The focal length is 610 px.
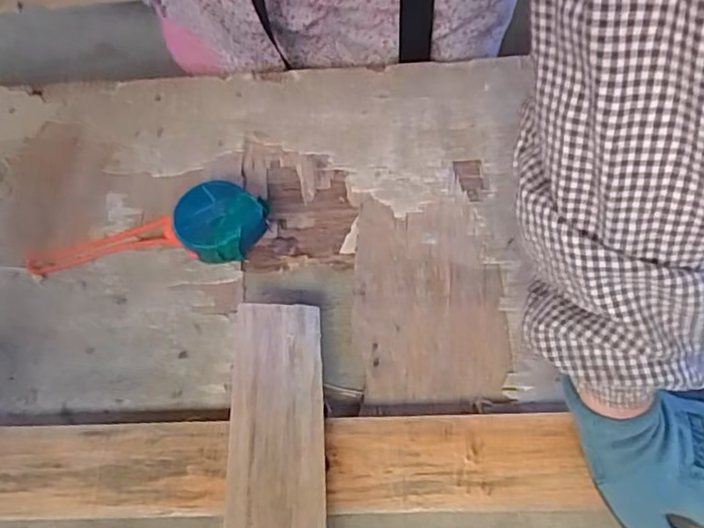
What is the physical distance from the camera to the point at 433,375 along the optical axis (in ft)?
1.443

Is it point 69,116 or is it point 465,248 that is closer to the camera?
point 465,248

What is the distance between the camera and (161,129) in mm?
554

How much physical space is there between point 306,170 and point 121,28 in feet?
3.790

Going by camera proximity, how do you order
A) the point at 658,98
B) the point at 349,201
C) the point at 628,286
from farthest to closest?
1. the point at 349,201
2. the point at 628,286
3. the point at 658,98

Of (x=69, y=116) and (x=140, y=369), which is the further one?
(x=69, y=116)

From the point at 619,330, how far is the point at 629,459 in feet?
0.321

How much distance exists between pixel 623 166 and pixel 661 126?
21 millimetres

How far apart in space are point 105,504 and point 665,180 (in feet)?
1.252

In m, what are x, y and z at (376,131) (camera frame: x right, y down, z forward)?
(0.021, -0.116, 0.534)

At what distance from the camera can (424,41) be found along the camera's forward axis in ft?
1.881

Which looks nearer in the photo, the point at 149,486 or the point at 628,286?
the point at 628,286

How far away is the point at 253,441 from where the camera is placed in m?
0.388

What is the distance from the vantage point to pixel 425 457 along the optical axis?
40.0 centimetres

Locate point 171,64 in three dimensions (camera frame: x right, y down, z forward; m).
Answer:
(-0.428, -0.472, 1.448)

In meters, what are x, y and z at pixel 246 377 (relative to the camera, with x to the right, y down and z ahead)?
(-0.070, 0.076, 0.409)

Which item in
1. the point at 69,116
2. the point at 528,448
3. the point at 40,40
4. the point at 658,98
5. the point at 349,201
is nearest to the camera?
the point at 658,98

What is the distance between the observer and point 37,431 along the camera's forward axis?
1.405 feet

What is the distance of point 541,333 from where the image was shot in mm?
320

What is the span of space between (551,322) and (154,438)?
277 mm

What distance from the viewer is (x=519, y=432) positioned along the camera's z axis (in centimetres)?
40.3

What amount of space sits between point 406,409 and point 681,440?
0.566 ft

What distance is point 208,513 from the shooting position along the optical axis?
0.400 m
